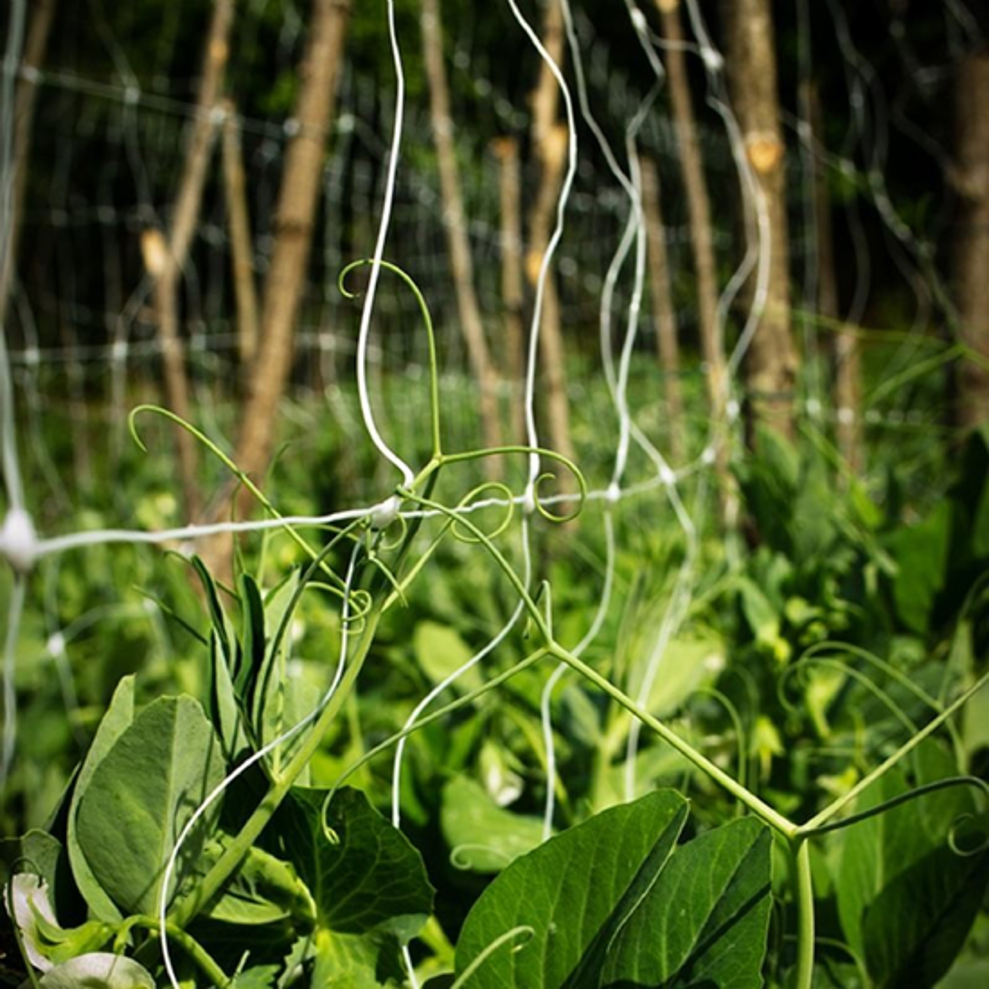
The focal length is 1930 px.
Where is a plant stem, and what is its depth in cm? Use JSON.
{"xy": [277, 788], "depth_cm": 48.2}
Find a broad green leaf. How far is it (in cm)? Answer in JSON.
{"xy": [90, 763], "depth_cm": 48.8}
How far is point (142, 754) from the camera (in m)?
0.480
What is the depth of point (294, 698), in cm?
53.2
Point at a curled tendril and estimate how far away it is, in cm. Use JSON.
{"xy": [225, 463], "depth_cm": 50.6}
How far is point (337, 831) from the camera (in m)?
0.507
